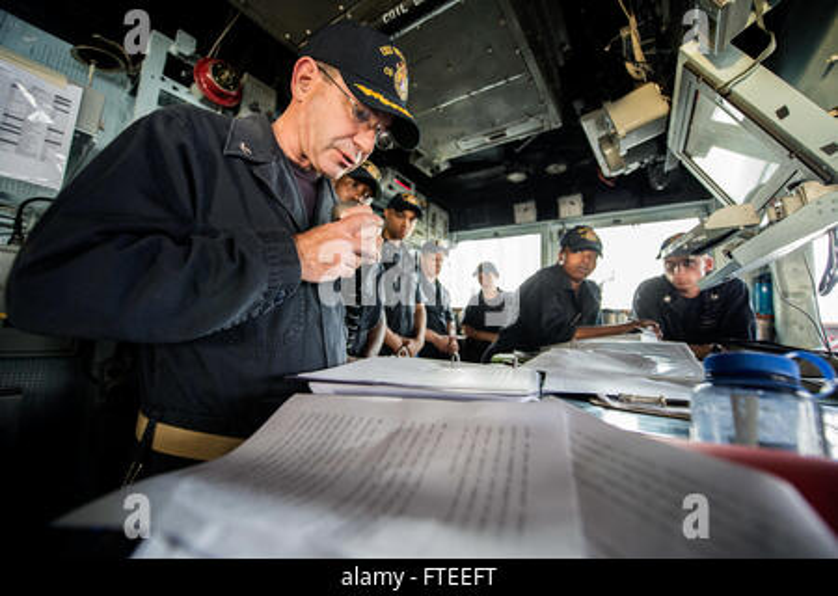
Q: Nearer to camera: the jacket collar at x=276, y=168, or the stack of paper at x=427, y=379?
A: the stack of paper
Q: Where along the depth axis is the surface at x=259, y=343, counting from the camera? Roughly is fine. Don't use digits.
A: fifty-two centimetres
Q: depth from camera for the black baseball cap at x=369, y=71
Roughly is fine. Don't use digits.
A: sixty-one centimetres
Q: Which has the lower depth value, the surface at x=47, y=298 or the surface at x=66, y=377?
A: the surface at x=47, y=298
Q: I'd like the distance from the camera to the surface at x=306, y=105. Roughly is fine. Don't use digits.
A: sixty-two centimetres
